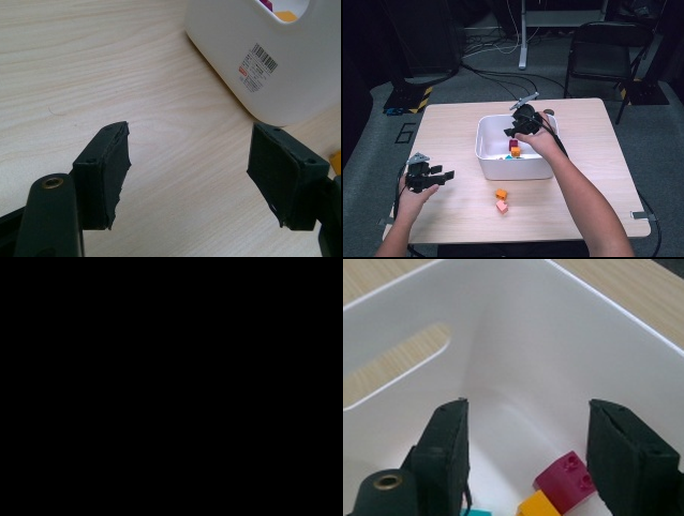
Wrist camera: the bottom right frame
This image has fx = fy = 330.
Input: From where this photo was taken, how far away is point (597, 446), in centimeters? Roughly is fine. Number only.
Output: 9
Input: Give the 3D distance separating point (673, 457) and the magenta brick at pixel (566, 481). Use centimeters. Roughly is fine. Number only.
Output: 16
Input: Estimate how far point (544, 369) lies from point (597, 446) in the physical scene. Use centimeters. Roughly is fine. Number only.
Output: 14
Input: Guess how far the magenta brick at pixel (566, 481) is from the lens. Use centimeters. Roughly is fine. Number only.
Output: 22
